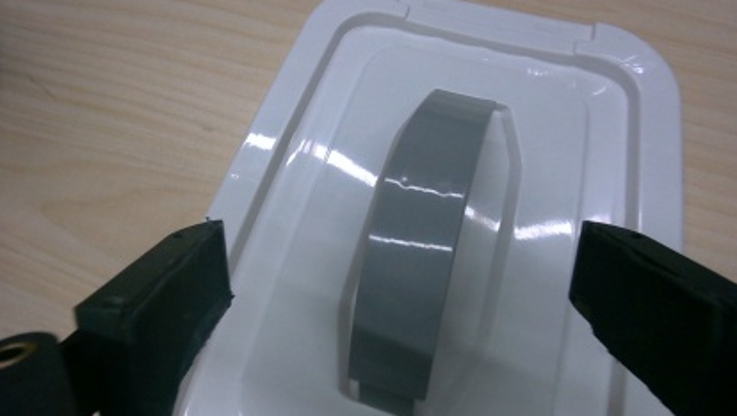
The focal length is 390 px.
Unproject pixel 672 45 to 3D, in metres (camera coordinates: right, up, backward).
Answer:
(0.149, 0.080, -0.189)

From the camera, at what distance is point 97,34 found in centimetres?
20.5

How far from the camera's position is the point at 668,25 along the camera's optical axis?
7.64 inches

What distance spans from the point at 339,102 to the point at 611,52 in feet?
0.411

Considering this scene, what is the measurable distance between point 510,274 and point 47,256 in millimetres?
189

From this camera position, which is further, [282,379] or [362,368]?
[282,379]

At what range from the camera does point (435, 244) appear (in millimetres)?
110

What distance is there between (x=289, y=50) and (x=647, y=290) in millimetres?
182

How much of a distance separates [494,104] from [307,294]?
0.102m

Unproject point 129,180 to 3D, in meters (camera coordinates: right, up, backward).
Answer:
(-0.107, 0.012, -0.172)

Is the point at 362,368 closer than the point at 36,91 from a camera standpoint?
Yes

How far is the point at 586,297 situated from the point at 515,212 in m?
0.075

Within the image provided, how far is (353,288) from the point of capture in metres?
0.149

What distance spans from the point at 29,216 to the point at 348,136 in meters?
0.143

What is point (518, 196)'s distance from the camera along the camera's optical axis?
16.1 centimetres

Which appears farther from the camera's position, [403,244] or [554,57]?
[554,57]

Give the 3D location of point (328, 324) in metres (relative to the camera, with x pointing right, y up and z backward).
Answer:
(-0.015, -0.044, -0.145)

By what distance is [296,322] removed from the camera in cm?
14.6

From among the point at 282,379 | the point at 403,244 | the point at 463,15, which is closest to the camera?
the point at 403,244

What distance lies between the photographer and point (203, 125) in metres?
0.182

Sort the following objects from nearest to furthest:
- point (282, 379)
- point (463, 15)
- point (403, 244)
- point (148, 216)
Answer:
point (403, 244)
point (282, 379)
point (148, 216)
point (463, 15)

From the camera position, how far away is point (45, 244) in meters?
0.161

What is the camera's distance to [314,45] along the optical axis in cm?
18.5
